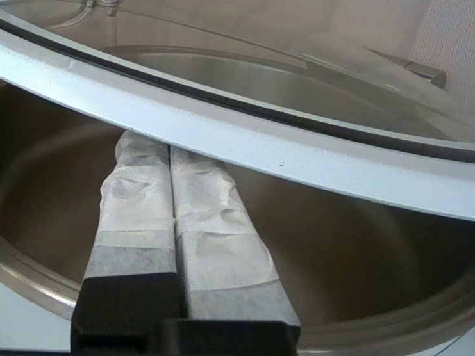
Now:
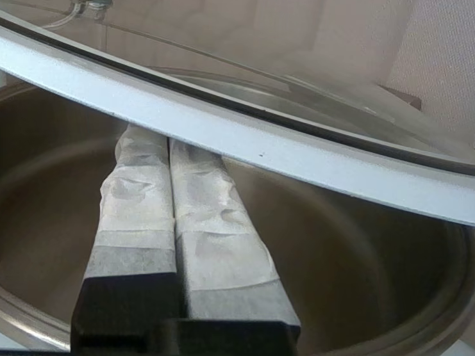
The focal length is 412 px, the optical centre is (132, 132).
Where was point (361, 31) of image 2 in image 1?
[382, 3]
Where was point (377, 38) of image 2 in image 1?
[398, 11]
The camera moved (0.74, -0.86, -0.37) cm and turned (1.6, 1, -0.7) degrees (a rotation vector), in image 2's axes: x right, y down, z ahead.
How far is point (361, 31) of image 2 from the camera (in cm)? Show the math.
Same point in image 1: (382, 3)
Lens distortion: small
Without the rotation = (382, 3) rotated by (-1.6, -1, 0.7) degrees = (372, 20)
Shift in x = 372 - 361 = 11 px
Pixels from centre = 372 - 132 = 240 px
Depth = (focal length × move right - pixels from centre × move ahead) / shift = (412 × 0.74 - 240 × (-0.37)) / 11 = (304.88 - (-88.8)) / 11 = 393.68 / 11 = 35.8 cm
